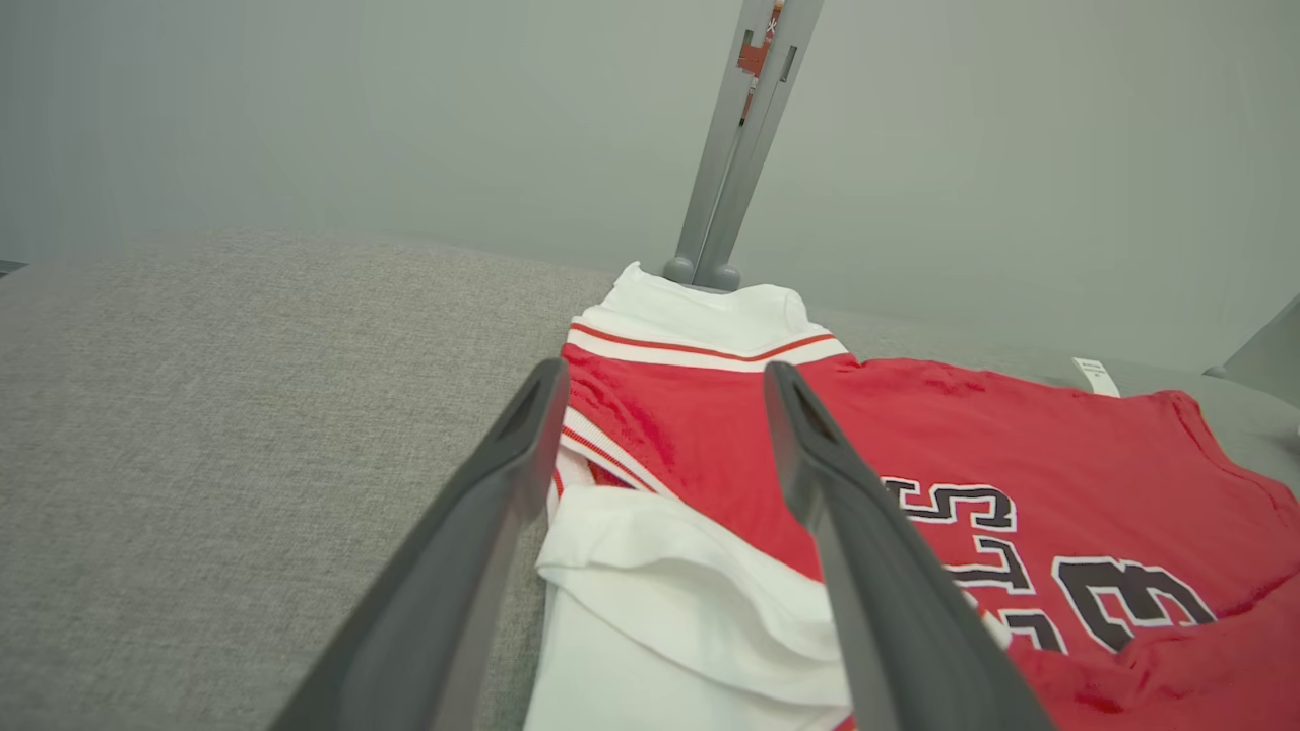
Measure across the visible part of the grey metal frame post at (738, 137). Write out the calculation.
Actual size ≈ 7.2 cm
Endpoints: (709, 129), (769, 146)
Size in the image = √((769 - 709)² + (146 - 129)²) = 62 px
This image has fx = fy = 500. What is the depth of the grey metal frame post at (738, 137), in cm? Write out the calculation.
Depth = focal length × actual size / size in the image = 500 × 7.2 / 62 = 58.1 cm
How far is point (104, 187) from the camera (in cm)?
55.4
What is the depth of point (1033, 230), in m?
0.65
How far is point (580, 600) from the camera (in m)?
0.15
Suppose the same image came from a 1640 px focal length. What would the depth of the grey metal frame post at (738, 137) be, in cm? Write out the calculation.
Depth = focal length × actual size / size in the image = 1640 × 7.2 / 62 = 190.5 cm
